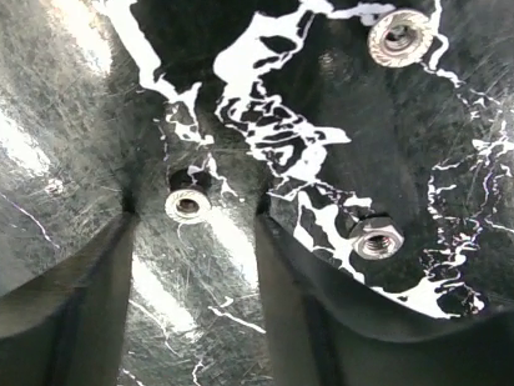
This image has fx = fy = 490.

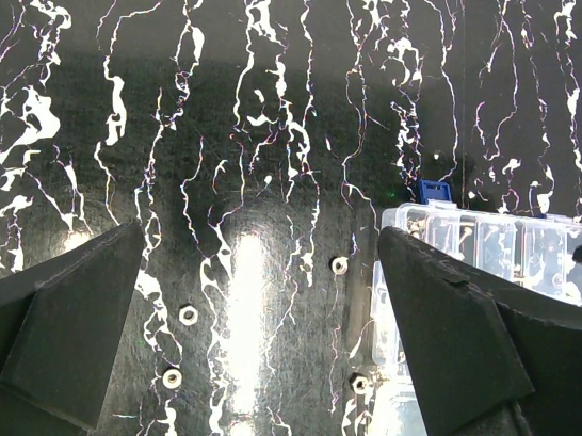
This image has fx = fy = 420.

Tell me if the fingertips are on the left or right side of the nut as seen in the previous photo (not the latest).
Left
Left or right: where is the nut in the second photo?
Left
